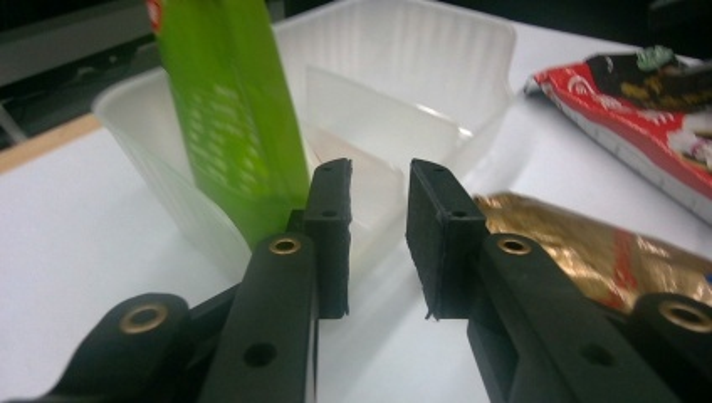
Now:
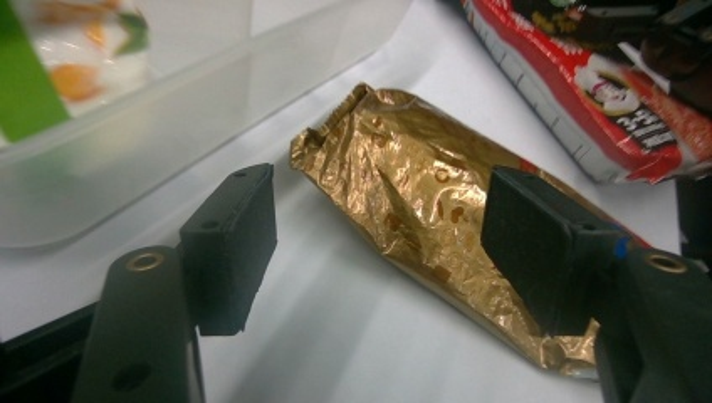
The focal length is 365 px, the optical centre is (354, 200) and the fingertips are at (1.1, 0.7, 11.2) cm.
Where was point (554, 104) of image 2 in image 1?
[656, 169]
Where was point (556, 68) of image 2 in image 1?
[648, 138]
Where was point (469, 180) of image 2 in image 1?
[567, 255]
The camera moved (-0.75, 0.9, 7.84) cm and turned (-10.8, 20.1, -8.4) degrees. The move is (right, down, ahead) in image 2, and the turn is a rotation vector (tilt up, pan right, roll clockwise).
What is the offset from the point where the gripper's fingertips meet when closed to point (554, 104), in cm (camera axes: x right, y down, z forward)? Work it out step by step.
Same point in image 1: (656, 169)
Lens distortion: small
With the camera's turn undone = (656, 169) rotated by (10.8, -20.1, 8.4) degrees = (493, 139)
Parallax in x = 493 - 554 = -61 px
Pixels from centre = 493 - 354 = 139 px
Depth = (focal length × move right - pixels from centre × move ahead) / parallax = (365 × (-0.75) - 139 × 7.84) / (-61) = (-273.75 - 1089.76) / (-61) = -1363.51 / (-61) = 22.4 cm
Right of the camera ≈ 12.5 cm
Down from the camera ≈ -5.9 cm
Offset = (right, down, depth) - fingertips = (12.5, -5.9, 22.4) - (1.1, 0.7, 11.2) = (11.4, -6.6, 11.2) cm
Is that point where the fingertips would close? no
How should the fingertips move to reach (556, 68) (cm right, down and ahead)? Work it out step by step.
Same point in image 1: (648, 138)
Lens distortion: small
With the camera's turn undone = (648, 138) rotated by (10.8, -20.1, 8.4) degrees = (493, 112)
Parallax in x = 493 - 556 = -63 px
Pixels from centre = 493 - 354 = 139 px
Depth = (focal length × move right - pixels from centre × move ahead) / parallax = (365 × (-0.75) - 139 × 7.84) / (-63) = (-273.75 - 1089.76) / (-63) = -1363.51 / (-63) = 21.6 cm
Right of the camera ≈ 12.1 cm
Down from the camera ≈ -7.9 cm
Offset = (right, down, depth) - fingertips = (12.1, -7.9, 21.6) - (1.1, 0.7, 11.2) = (11.0, -8.6, 10.4) cm
Is that point where the fingertips would close? no
